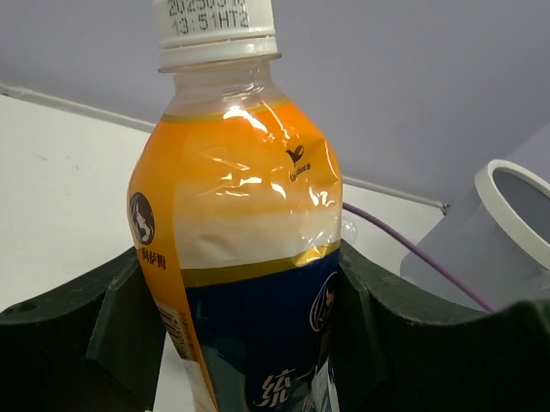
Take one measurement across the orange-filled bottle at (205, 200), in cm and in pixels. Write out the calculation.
Physical span ≈ 5.5 cm
Edge pixels: (127, 200), (342, 200)
Span in the image = 342 - 127 = 215 px
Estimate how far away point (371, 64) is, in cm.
74.8
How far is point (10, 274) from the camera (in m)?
0.468
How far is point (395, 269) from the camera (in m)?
0.800
